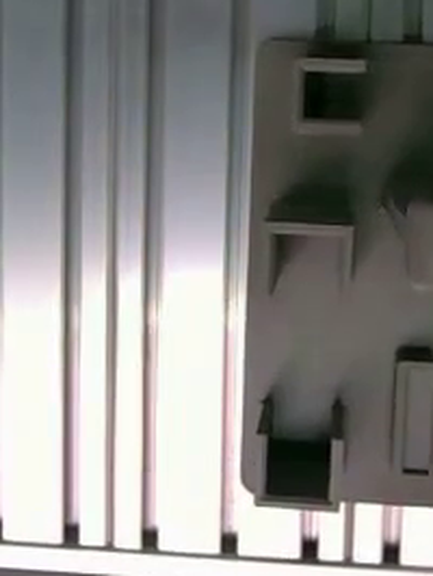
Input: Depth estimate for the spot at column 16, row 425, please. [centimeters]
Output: It's roughly 44.6 centimeters from the lens.
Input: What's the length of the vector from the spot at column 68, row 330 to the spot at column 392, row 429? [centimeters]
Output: Looks like 16.3 centimeters.
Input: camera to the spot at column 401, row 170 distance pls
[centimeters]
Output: Roughly 38.6 centimeters from the viewpoint.
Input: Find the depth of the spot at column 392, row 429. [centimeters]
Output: I'd say 40.9 centimeters.
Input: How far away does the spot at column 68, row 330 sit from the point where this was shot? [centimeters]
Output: About 43.1 centimeters from the camera.
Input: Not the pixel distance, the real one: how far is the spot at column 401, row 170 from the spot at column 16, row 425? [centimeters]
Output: Estimated: 22.8 centimeters.
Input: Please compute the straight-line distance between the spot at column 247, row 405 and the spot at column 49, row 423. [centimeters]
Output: I'd say 10.1 centimeters.
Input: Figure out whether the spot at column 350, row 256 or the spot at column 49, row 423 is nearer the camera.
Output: The spot at column 350, row 256 is in front.
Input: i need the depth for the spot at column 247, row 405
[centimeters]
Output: Roughly 42.1 centimeters from the viewpoint.
